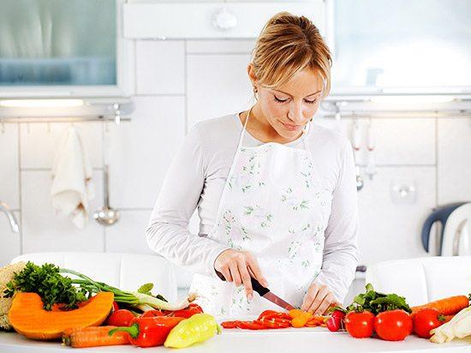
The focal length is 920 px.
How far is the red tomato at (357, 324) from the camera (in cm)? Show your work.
Opposite edges: (344, 324), (374, 324)
True size ≈ 5.6 cm
Size in pixels = 374 − 344 = 30 px
Depth = focal length × true size / size in pixels = 920 × 5.6 / 30 = 171.7 cm
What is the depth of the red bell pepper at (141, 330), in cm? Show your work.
Opposite edges: (108, 333), (184, 318)
True size ≈ 13.6 cm
Size in pixels = √((184 − 108)² + (333 − 318)²) = 77 px
Depth = focal length × true size / size in pixels = 920 × 13.6 / 77 = 162.5 cm
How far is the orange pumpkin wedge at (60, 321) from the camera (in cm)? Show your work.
Opposite edges: (7, 314), (109, 314)
True size ≈ 18.6 cm
Size in pixels = 109 − 7 = 102 px
Depth = focal length × true size / size in pixels = 920 × 18.6 / 102 = 167.8 cm
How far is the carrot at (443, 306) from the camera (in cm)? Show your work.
Opposite edges: (411, 313), (469, 300)
True size ≈ 11.7 cm
Size in pixels = √((469 − 411)² + (313 − 300)²) = 59 px
Depth = focal length × true size / size in pixels = 920 × 11.7 / 59 = 182.4 cm
